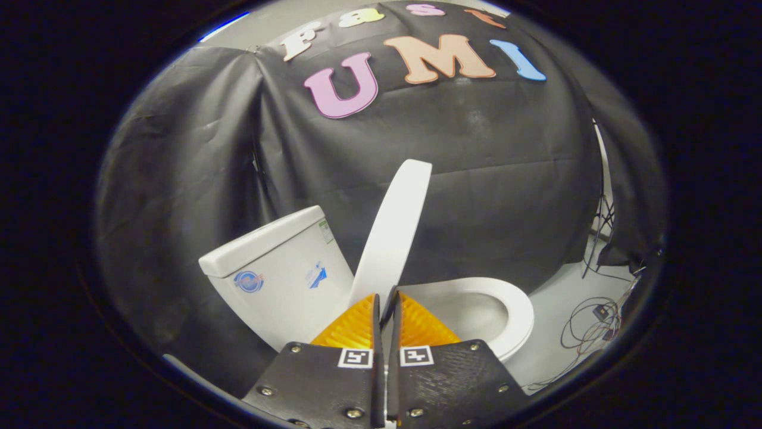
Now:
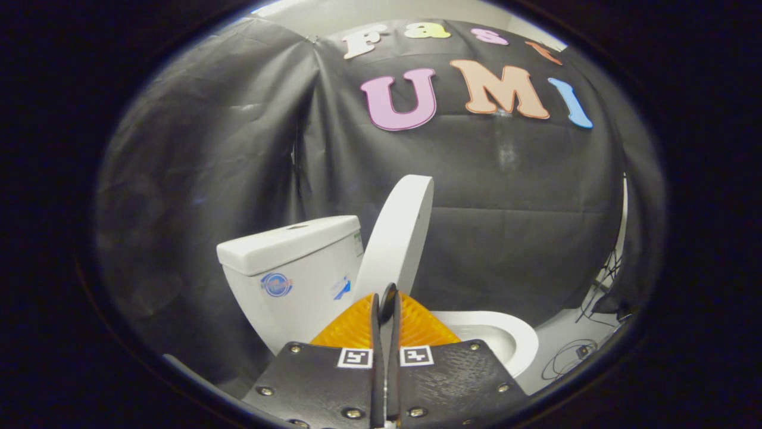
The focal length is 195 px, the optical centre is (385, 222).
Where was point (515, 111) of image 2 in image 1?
[458, 74]
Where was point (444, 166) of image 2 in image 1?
[398, 140]
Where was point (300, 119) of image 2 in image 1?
[254, 127]
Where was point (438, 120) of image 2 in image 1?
[382, 98]
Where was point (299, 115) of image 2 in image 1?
[252, 124]
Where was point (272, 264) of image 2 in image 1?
[240, 263]
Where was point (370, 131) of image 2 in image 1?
[321, 123]
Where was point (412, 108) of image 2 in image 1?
[355, 93]
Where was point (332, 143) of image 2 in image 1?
[288, 142]
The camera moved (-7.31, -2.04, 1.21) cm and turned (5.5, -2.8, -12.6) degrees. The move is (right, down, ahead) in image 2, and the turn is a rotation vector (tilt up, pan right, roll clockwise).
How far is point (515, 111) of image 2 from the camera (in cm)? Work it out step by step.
Match in image 1: (458, 74)
Lens distortion: too large to triangulate
Estimated depth ~ 49.3 cm
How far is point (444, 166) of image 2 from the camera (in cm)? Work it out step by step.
Match in image 1: (398, 140)
Lens distortion: too large to triangulate
Estimated depth ~ 65.1 cm
